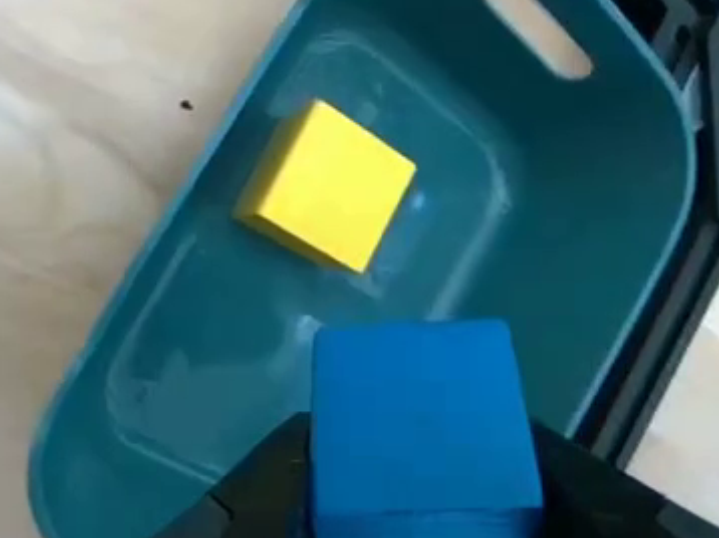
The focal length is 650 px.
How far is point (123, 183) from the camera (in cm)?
16.2
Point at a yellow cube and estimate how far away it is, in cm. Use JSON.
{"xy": [334, 175], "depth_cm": 15.0}
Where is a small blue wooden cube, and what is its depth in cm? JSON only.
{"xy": [426, 484], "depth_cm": 8.2}
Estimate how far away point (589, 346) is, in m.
0.162
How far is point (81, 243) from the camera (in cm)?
16.0
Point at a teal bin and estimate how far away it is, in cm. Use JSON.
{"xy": [539, 219], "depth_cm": 19.2}
